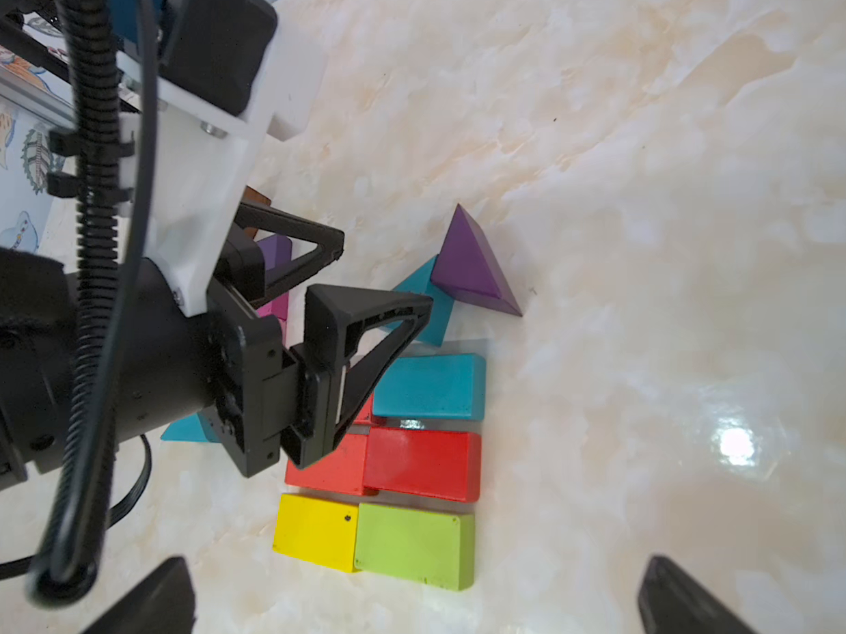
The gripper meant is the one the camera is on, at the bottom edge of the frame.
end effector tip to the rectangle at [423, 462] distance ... 13 cm.
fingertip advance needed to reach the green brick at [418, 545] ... 9 cm.
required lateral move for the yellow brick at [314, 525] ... Left.
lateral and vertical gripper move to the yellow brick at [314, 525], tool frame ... Left by 6 cm, down by 12 cm.
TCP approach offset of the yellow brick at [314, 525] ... 12 cm.
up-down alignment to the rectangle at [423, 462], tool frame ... Down by 7 cm.
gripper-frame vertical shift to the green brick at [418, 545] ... Down by 10 cm.
